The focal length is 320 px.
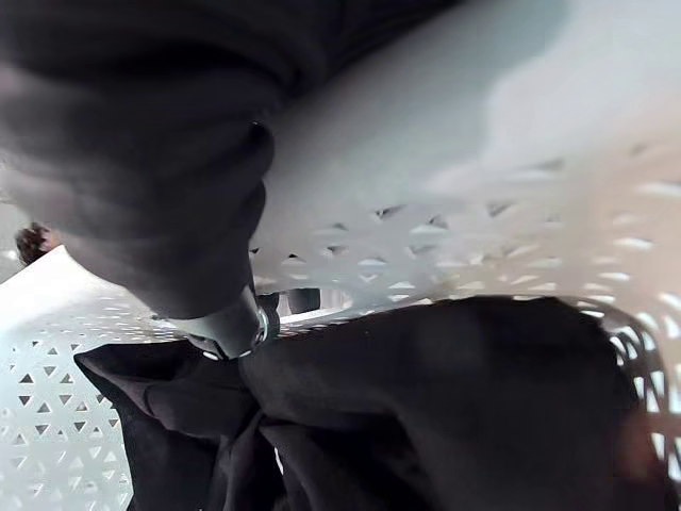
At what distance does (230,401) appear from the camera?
19.2 cm

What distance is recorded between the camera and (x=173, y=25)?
0.03 m

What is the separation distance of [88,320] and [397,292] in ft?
0.50

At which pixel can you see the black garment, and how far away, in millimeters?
[427,405], 134 millimeters

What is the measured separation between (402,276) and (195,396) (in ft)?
0.50

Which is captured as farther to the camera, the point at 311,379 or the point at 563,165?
the point at 311,379

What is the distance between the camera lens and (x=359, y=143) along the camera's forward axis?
0.199ft

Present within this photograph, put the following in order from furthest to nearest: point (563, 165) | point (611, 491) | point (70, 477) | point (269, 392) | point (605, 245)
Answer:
point (70, 477) > point (269, 392) > point (611, 491) > point (605, 245) > point (563, 165)

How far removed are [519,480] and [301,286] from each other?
112mm

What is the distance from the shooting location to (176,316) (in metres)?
0.08

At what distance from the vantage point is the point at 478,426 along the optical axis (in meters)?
0.13

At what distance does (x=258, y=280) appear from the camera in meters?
0.11

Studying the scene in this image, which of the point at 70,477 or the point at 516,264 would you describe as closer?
the point at 516,264

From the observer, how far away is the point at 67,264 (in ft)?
0.38

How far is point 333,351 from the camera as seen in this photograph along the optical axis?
0.15 meters

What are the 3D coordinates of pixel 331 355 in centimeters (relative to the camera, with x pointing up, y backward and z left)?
(-4.1, -15.0, 0.0)

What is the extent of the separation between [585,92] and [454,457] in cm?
13.0

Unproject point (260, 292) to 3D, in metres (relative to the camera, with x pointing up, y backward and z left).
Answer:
(-0.009, -0.120, 0.027)
